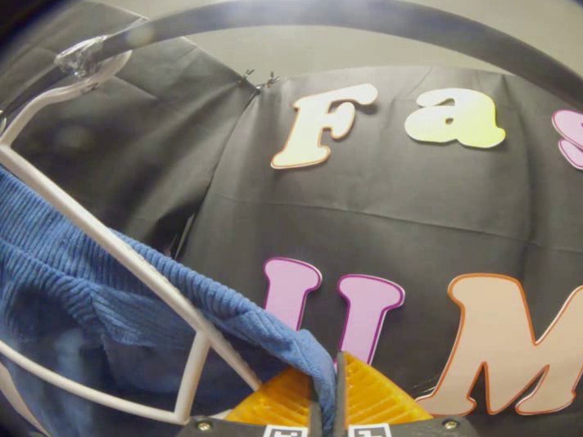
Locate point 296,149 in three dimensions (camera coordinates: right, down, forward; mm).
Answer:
(10, -215, 690)

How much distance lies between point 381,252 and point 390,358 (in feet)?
0.70

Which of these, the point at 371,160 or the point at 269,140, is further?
the point at 269,140

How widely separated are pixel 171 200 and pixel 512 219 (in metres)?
0.84

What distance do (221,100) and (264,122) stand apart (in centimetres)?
23.9

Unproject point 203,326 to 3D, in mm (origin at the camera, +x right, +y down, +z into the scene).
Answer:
(-41, 53, 102)

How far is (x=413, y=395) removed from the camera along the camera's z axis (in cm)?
29.4

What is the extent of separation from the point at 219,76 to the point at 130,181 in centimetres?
61.5

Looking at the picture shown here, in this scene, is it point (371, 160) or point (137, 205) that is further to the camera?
point (137, 205)

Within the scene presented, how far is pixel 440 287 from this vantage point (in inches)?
14.11

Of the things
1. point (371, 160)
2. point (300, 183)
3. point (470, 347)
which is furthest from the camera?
point (300, 183)

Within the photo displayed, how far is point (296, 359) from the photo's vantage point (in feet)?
0.33

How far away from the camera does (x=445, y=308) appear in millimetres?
338

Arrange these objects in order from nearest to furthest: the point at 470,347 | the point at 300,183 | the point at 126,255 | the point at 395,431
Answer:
the point at 395,431
the point at 126,255
the point at 470,347
the point at 300,183

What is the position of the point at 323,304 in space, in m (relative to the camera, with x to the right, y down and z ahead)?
(0.055, 0.179, 0.450)

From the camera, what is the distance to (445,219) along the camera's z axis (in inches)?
16.07

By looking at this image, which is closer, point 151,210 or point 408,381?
point 408,381

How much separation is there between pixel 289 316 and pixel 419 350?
25.5 centimetres

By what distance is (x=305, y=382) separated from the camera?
9.7 centimetres

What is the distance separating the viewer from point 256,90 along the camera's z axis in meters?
1.05

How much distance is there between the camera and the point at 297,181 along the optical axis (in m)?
0.63

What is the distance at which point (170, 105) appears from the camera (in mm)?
734

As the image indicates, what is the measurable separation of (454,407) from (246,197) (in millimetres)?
712
